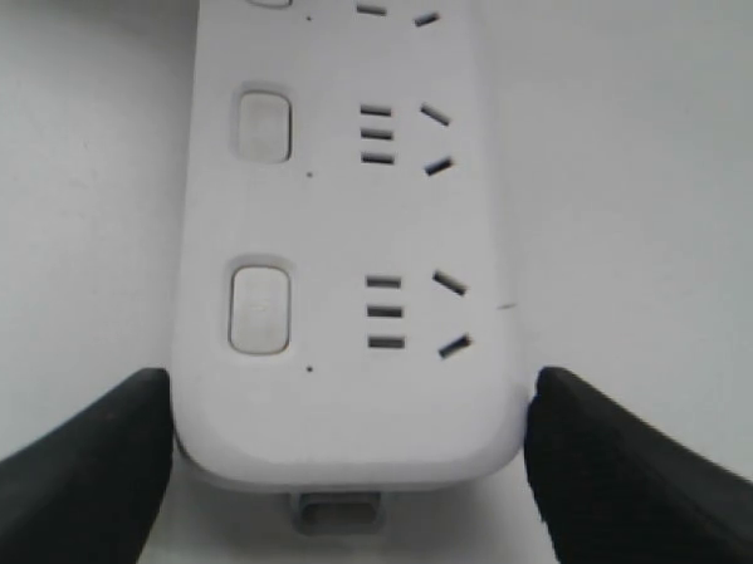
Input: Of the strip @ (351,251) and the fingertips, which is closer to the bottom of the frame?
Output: the fingertips
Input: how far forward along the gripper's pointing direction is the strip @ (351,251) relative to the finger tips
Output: about 7 mm
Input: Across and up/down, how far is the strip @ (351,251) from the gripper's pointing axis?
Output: left by 1 mm; up by 36 mm
